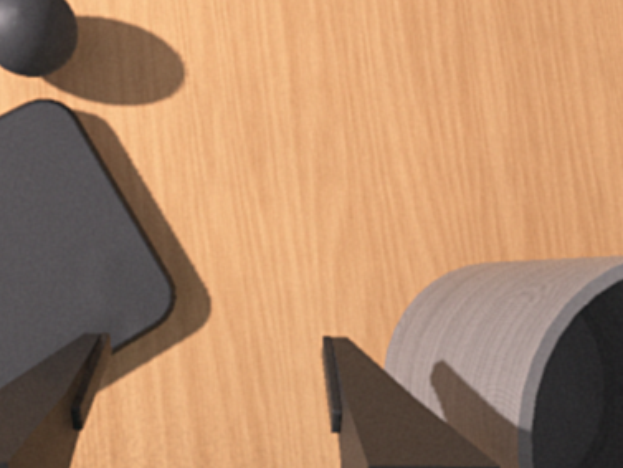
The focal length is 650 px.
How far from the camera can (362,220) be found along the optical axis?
20.9 cm

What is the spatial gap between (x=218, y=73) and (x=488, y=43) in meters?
0.094

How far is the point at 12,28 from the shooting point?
0.162 m

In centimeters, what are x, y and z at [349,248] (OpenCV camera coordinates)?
(1.2, 0.5, 20.7)

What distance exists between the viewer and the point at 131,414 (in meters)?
0.188

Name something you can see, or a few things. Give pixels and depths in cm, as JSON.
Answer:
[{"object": "ball", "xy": [27, 28], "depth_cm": 16.3}]

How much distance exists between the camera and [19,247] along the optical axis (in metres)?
0.175

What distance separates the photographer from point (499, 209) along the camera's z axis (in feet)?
0.723

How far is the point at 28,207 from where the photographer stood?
17.7 cm

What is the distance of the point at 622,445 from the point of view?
20.6 cm

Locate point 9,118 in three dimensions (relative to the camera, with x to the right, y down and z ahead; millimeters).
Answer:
(-85, -33, 177)

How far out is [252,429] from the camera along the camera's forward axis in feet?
0.642
